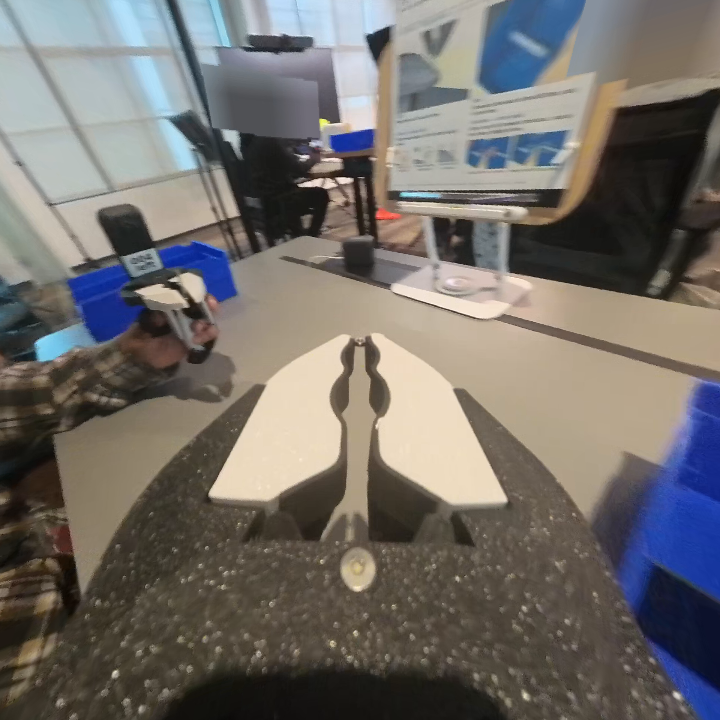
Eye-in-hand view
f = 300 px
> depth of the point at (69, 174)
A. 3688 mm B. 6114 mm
A
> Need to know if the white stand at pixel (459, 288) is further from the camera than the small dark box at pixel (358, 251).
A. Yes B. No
B
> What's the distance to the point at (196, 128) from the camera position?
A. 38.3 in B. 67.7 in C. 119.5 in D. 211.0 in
B
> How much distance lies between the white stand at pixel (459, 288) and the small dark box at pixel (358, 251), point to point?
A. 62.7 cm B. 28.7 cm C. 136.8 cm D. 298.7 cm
B
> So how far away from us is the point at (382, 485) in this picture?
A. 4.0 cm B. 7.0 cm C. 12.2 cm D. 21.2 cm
B
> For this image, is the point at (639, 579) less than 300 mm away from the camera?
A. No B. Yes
B
